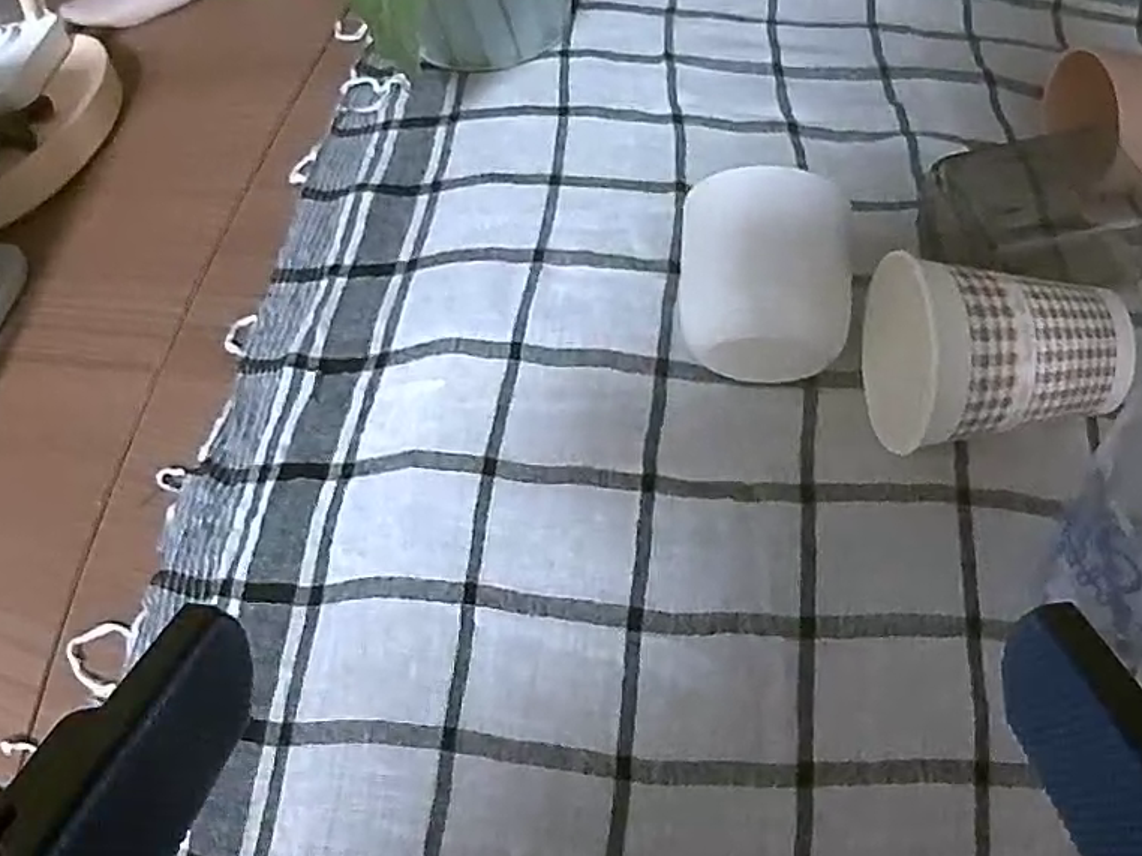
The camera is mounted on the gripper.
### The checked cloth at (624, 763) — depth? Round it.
approximately 28 cm

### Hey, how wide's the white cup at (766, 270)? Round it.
approximately 6 cm

